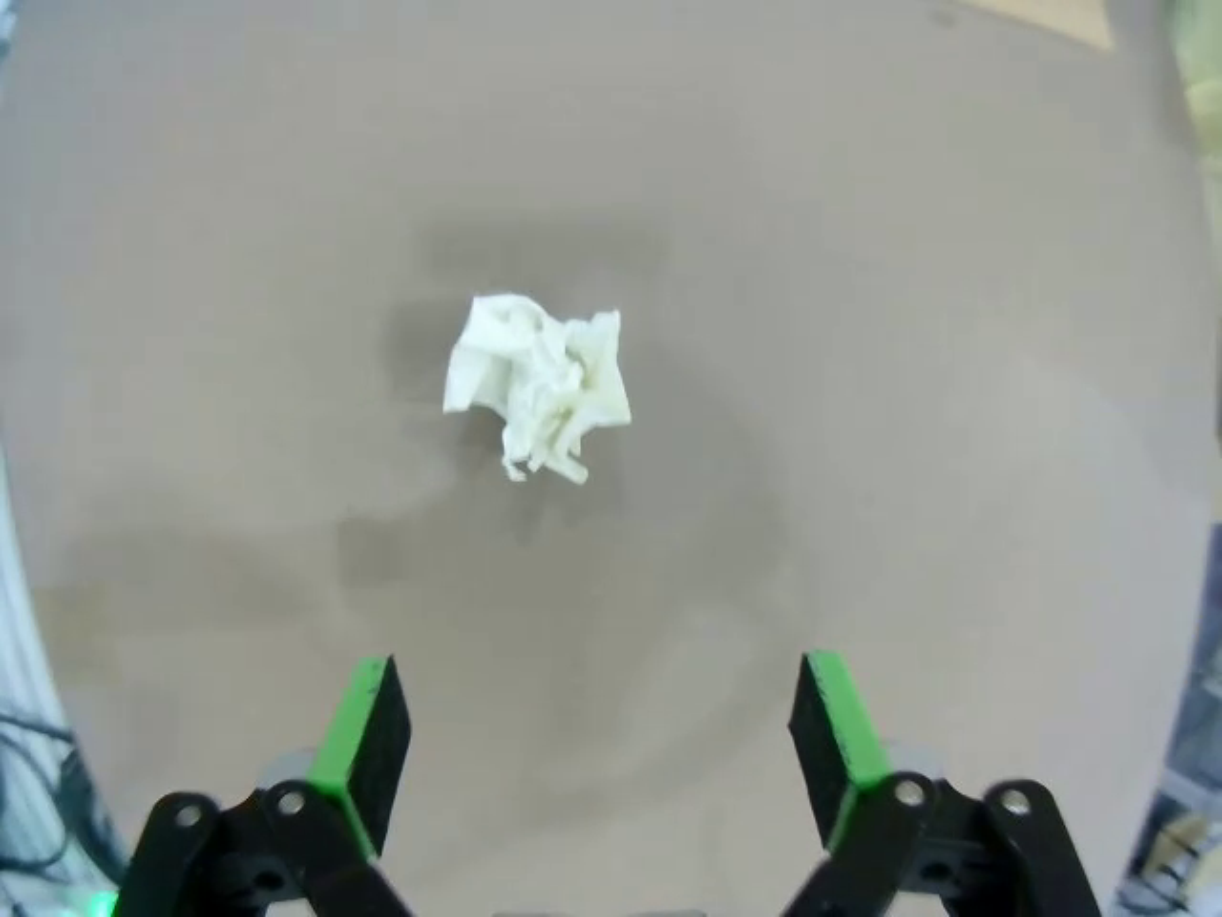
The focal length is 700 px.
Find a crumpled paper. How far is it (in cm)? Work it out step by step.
Pixel: (539, 383)
Opposite edges: (446, 383), (627, 394)
Size in pixels = sqrt((627 - 446)^2 + (394 - 383)^2) = 181 px
Real size ≈ 5.7 cm
Depth = focal length * real size / size in pixels = 700 * 5.7 / 181 = 22.0 cm
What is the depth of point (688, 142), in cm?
22.4
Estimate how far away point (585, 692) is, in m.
0.250
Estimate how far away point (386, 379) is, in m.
0.223
